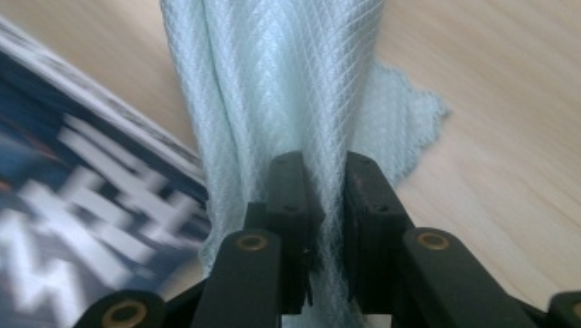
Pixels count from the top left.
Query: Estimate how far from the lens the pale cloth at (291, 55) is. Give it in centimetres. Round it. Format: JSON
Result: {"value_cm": 9}
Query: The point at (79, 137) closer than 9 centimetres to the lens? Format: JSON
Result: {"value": false}
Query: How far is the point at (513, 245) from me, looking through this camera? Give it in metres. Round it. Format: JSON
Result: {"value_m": 0.12}
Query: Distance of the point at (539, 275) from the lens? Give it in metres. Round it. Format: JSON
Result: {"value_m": 0.12}
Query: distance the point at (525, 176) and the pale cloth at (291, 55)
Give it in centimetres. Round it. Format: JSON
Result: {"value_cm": 9}
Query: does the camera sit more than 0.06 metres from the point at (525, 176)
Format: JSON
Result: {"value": true}
